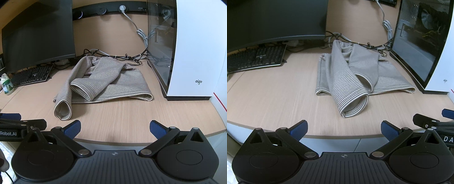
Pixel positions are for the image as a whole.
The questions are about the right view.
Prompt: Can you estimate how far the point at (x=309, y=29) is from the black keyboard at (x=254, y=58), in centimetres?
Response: 26.4

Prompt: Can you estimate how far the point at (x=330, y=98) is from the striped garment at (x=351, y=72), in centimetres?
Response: 8.5

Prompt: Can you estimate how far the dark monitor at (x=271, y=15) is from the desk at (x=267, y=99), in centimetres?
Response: 33.8

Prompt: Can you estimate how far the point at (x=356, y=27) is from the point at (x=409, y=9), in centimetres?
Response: 30.4

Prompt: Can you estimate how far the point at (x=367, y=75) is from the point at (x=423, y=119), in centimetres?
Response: 19.1

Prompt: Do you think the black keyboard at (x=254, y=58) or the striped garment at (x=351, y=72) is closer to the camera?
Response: striped garment

